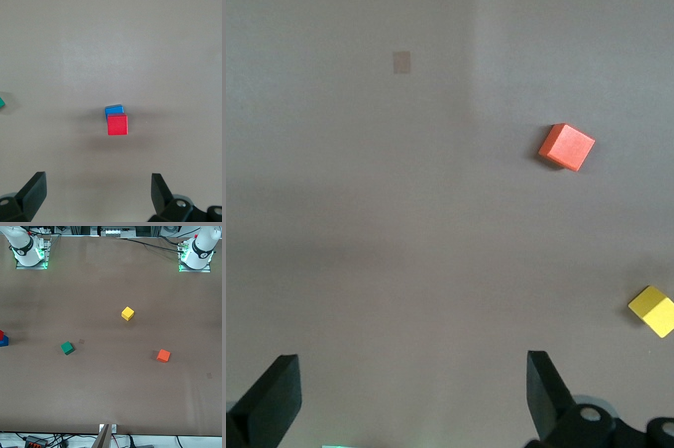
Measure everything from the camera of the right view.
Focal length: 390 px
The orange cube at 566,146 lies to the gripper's right.
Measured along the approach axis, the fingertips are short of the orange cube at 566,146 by 363 mm.
